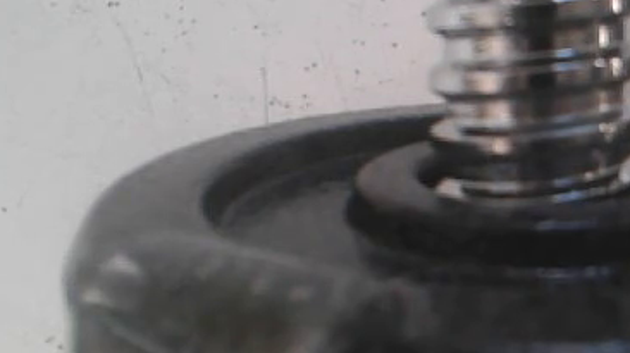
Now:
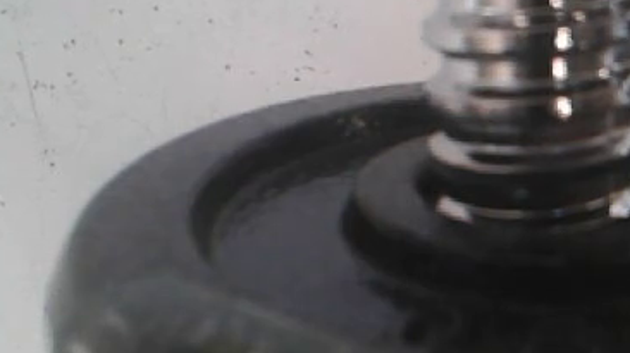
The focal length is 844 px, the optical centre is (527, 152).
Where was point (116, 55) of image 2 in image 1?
[350, 85]
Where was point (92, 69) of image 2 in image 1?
[326, 94]
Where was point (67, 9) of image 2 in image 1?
[315, 33]
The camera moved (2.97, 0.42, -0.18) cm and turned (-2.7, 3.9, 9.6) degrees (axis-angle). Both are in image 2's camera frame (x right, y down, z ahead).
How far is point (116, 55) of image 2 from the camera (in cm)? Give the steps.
Match in image 1: (350, 85)
Lens distortion: small
Corrected for the turn = (350, 85) rotated by (2.7, -3.9, -9.6) degrees = (276, 80)
Shift in x = 276 - 116 = 160 px
Pixels from centre = 276 - 527 = -251 px
Depth = (focal length * move right - pixels from centre * move ahead) / shift = (844 * 2.97 - (-251) * (-0.18)) / 160 = (2506.68 - 45.18) / 160 = 2461.5 / 160 = 15.4 cm
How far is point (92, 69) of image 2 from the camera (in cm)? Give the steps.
Match in image 1: (326, 94)
Lens distortion: small
Corrected for the turn = (326, 94) rotated by (2.7, -3.9, -9.6) degrees = (253, 93)
Shift in x = 253 - 92 = 161 px
Pixels from centre = 253 - 527 = -274 px
Depth = (focal length * move right - pixels from centre * move ahead) / shift = (844 * 2.97 - (-274) * (-0.18)) / 161 = (2506.68 - 49.32) / 161 = 2457.36 / 161 = 15.3 cm
